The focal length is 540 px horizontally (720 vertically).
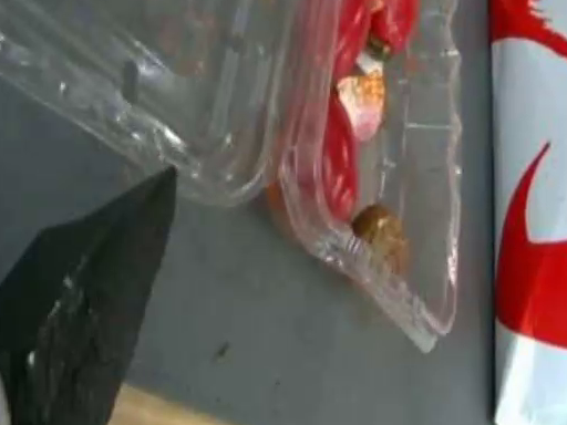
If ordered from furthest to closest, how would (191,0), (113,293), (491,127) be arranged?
(491,127), (191,0), (113,293)

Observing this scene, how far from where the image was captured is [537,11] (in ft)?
1.282

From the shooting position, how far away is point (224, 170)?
0.157 meters

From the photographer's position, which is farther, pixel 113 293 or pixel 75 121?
pixel 75 121

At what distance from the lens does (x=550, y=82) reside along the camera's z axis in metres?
0.357

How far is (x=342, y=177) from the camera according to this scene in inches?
6.95

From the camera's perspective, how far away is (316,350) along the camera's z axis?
0.186 m

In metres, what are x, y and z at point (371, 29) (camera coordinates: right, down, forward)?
(0.034, -0.053, 0.204)

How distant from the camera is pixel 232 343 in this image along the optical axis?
153 millimetres

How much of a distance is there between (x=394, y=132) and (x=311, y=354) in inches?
4.08

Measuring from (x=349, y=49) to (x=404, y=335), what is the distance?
0.353 feet

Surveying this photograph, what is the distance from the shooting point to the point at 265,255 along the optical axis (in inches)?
6.64

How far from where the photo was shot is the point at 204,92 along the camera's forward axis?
0.502 feet

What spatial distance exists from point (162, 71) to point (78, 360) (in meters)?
0.069

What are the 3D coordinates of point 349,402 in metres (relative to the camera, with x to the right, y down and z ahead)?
(0.025, 0.053, 0.200)

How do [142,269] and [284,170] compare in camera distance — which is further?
[284,170]

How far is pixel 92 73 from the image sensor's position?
12.5 centimetres

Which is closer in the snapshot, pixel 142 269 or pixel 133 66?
pixel 142 269

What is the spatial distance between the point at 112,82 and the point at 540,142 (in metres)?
0.309

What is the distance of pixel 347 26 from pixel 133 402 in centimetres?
11.3

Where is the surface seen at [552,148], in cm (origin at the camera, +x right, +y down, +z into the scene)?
(17.8, -3.2, 34.2)

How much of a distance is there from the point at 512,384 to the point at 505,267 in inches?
2.32

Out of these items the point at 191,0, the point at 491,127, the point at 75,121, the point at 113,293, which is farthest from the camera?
the point at 491,127
